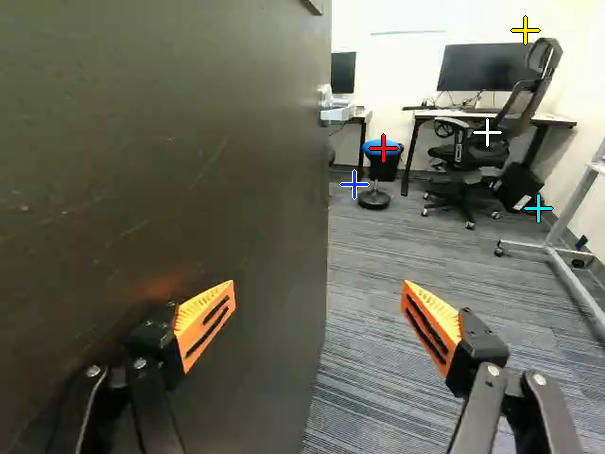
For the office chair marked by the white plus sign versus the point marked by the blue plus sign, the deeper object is the point marked by the blue plus sign.
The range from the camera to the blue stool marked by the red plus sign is 1.8 m.
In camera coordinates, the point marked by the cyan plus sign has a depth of 2.0 m.
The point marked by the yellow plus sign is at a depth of 1.9 m.
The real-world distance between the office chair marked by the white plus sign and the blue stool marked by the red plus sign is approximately 0.7 m.
